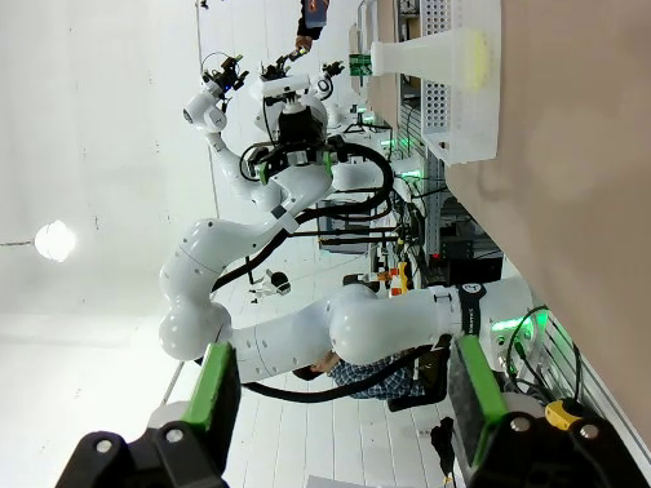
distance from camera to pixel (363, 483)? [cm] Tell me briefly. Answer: The distance from the camera to pixel (363, 483) is 260 centimetres.
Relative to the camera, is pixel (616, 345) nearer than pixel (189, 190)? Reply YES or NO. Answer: YES
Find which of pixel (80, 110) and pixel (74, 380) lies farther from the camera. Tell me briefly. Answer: Between pixel (80, 110) and pixel (74, 380), the object deeper in the scene is pixel (80, 110).
